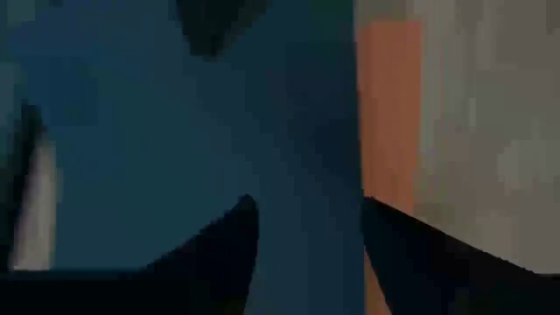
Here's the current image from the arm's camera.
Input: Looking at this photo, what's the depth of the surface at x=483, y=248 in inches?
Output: The depth is 7.0 in.
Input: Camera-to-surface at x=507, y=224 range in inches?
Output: It's about 6.9 in away.
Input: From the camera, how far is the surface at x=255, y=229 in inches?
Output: 3.6 in, roughly.
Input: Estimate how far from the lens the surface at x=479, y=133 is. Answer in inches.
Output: Depth: 7.4 in.
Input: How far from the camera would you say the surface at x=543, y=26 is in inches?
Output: Somewhere near 7.3 in.
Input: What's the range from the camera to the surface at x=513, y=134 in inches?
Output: Depth: 7.2 in.
